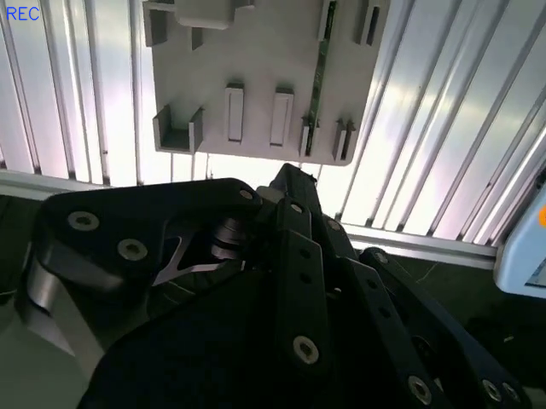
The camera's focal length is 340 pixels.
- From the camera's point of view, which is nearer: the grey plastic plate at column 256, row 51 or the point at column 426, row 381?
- The point at column 426, row 381
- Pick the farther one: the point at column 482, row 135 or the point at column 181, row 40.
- The point at column 482, row 135
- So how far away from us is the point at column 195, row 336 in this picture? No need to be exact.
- 7 centimetres
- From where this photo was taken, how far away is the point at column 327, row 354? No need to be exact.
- 7 centimetres
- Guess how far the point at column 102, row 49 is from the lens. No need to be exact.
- 32 centimetres
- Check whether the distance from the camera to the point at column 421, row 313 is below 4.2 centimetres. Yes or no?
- No
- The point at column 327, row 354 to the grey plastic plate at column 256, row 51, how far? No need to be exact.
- 29 centimetres
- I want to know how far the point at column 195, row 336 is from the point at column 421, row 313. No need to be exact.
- 7 centimetres
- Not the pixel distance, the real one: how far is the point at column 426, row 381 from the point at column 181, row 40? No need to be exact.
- 32 centimetres
